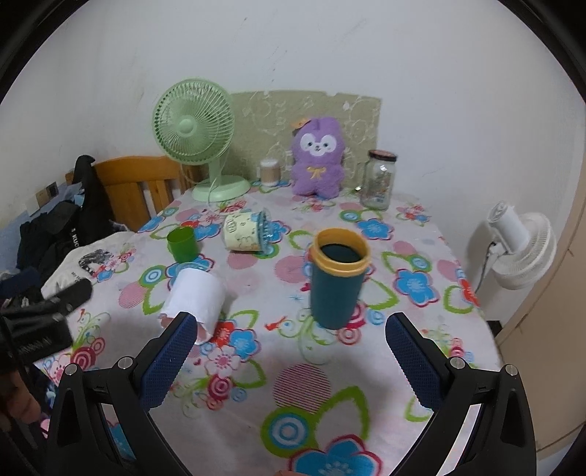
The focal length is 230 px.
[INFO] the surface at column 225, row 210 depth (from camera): 20.6 inches
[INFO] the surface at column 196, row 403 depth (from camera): 7.0 inches
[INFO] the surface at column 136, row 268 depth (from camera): 13.6 inches
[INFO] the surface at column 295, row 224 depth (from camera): 18.4 inches
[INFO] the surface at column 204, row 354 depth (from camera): 9.0 inches
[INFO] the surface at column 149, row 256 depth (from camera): 14.7 inches
